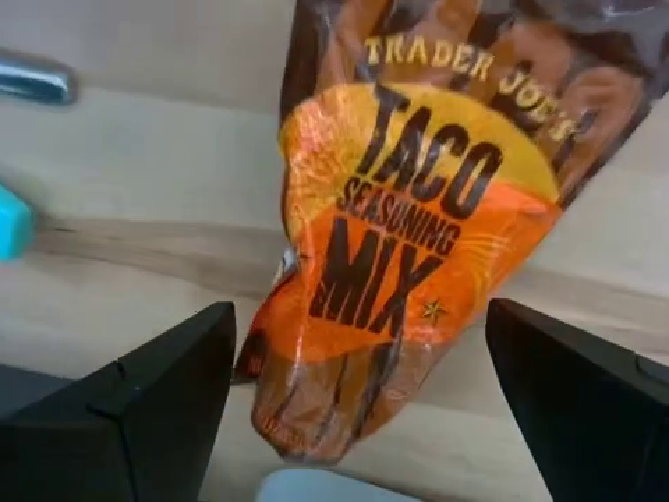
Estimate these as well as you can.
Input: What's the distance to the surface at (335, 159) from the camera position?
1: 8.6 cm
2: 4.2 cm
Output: 1
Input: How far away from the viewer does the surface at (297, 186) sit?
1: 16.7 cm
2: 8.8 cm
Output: 2
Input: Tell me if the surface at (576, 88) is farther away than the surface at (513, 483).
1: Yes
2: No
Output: 2
